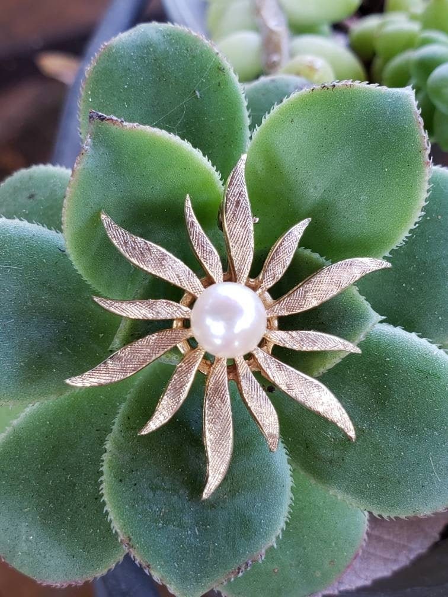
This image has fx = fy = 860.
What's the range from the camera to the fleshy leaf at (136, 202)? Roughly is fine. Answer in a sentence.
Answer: The fleshy leaf at (136, 202) has a depth from the camera of 9cm.
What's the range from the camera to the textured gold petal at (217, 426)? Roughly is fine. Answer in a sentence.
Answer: As far as I can tell, the textured gold petal at (217, 426) is 9cm from the camera.
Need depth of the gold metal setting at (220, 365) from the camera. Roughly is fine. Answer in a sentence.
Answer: In this image, the depth of the gold metal setting at (220, 365) is roughly 9cm.
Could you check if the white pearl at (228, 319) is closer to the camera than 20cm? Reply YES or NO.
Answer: YES
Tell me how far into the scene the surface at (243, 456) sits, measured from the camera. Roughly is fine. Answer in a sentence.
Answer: The distance between the lens and the surface at (243, 456) is 10cm.
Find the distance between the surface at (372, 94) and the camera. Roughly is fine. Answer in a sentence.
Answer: The z-distance from the camera to the surface at (372, 94) is 9cm.
